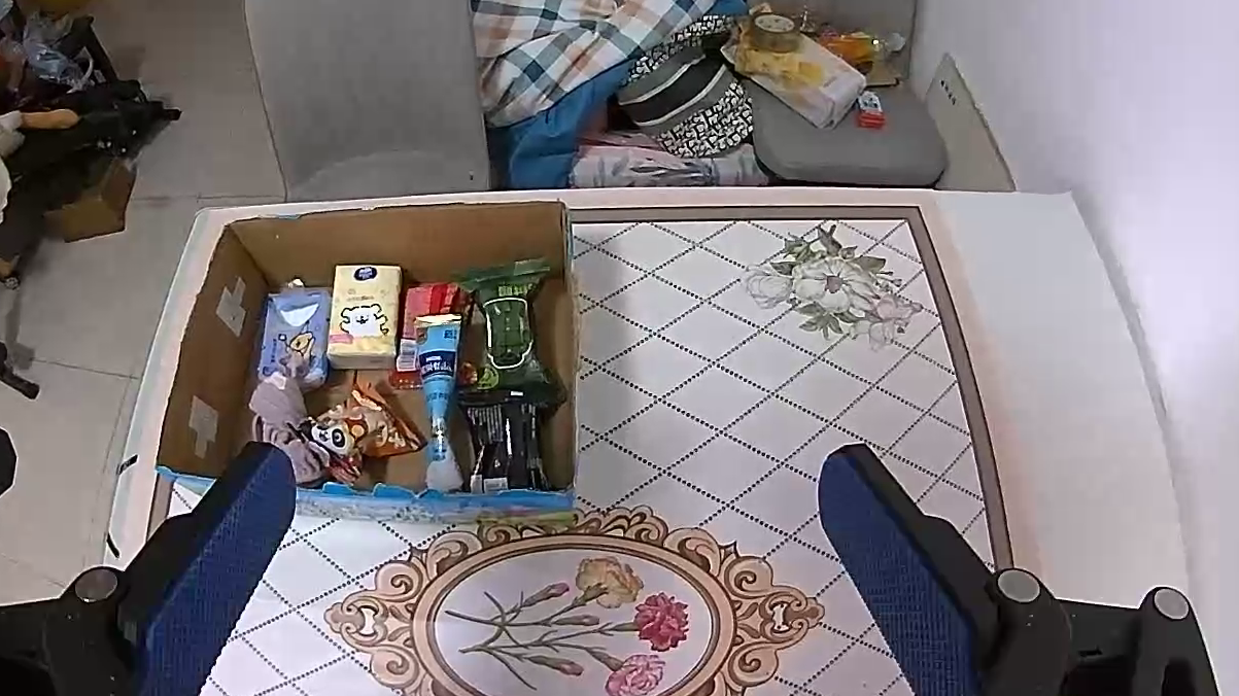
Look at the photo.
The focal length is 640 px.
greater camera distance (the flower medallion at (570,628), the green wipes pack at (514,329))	green wipes pack
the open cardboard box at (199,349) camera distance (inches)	19.4
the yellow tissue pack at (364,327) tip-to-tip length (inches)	3.8
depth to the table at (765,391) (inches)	21.3
